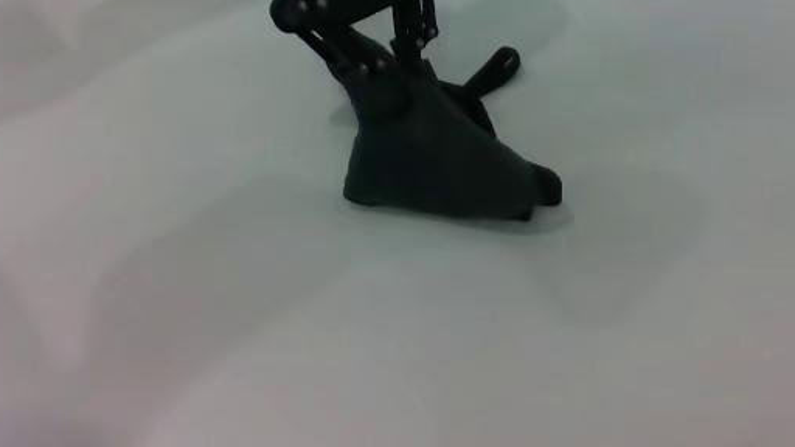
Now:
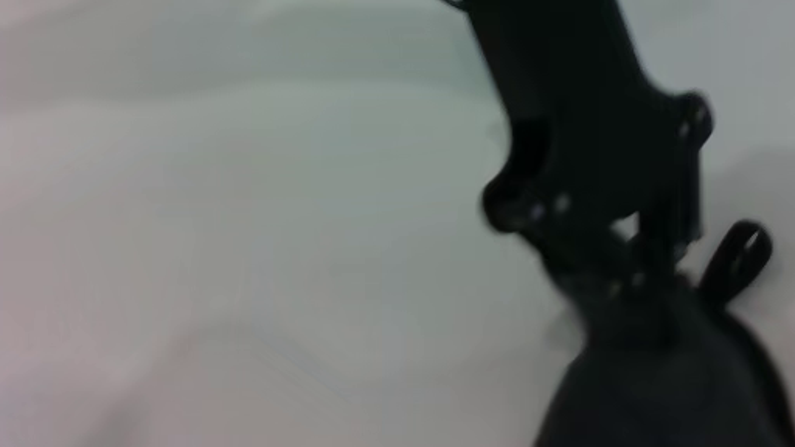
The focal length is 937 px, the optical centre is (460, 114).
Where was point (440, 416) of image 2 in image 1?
[404, 439]
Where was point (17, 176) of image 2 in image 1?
out of view
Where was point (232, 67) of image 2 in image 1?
[196, 112]
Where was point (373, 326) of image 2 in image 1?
[338, 356]
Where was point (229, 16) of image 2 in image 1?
[192, 63]
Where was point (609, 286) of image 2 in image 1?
moved
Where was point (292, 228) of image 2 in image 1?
[258, 266]
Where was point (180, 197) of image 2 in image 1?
[149, 239]
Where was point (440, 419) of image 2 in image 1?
[404, 442]
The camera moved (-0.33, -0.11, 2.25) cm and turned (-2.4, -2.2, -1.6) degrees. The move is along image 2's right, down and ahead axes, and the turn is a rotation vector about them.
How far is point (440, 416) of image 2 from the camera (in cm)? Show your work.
In image 1: (404, 439)
Lens distortion: small
Without the rotation = (404, 439) rotated by (2.4, 2.2, 1.6) degrees = (432, 394)
Parallax in y = 394 − 416 = -22 px
Pixels from centre = 394 − 114 = 280 px
Depth = (focal length × move down − pixels from centre × move ahead) ÷ parallax = (937 × (-0.11) − 280 × 2.25) ÷ (-22) = (-103.07 − 630) ÷ (-22) = -733.07 ÷ (-22) = 33.3 cm
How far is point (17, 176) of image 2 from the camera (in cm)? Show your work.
In image 1: out of view, so can't triangulate
Estimated depth ≈ 42.4 cm
